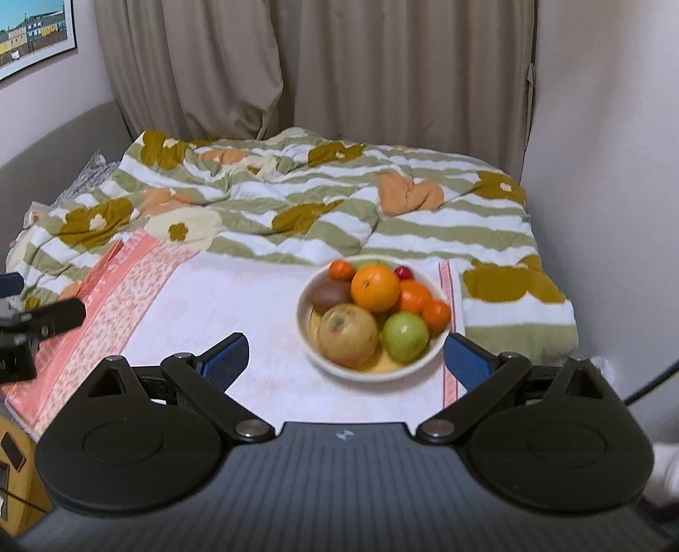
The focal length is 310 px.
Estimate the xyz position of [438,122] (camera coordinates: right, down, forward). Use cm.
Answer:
(44.3, -64.7, 133.2)

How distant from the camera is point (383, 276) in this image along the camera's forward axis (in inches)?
14.72

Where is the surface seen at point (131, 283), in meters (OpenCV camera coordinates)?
(-0.388, 0.042, 0.485)

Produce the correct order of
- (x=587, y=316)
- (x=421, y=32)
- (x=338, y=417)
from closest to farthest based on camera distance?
(x=338, y=417) → (x=587, y=316) → (x=421, y=32)

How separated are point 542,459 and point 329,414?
0.32 m

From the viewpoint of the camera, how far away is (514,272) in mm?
598

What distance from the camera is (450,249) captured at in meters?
0.80

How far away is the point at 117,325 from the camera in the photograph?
0.42m

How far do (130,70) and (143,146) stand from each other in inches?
25.95

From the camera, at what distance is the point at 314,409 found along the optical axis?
1.083 ft

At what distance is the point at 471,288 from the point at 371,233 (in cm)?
35.7

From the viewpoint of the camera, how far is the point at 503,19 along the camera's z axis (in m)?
0.90

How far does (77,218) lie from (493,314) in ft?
4.42

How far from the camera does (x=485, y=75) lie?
1121 mm

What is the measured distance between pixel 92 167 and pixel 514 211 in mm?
1863

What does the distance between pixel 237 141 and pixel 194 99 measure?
1.065 feet

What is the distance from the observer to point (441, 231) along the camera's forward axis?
2.848 feet

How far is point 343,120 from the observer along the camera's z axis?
1443 millimetres

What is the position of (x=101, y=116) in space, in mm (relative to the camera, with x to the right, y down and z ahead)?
(-1320, -790, 1210)

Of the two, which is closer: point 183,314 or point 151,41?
point 183,314

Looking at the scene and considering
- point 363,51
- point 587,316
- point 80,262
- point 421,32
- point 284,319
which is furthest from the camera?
point 363,51

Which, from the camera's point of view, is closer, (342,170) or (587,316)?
(587,316)

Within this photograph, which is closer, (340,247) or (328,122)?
(340,247)
